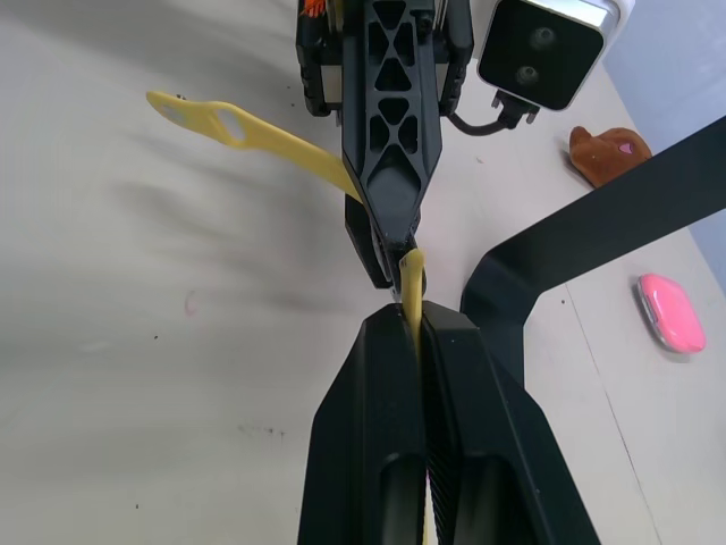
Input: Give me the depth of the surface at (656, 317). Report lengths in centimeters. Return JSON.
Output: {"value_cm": 38.8}
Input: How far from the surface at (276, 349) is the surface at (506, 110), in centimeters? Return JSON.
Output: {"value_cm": 13.4}
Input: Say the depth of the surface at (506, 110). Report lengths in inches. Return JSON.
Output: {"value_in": 7.1}
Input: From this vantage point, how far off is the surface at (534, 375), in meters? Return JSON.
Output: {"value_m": 0.274}
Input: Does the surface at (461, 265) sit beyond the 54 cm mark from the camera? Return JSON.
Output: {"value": false}
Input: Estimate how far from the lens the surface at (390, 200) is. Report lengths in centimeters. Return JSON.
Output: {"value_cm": 11.4}
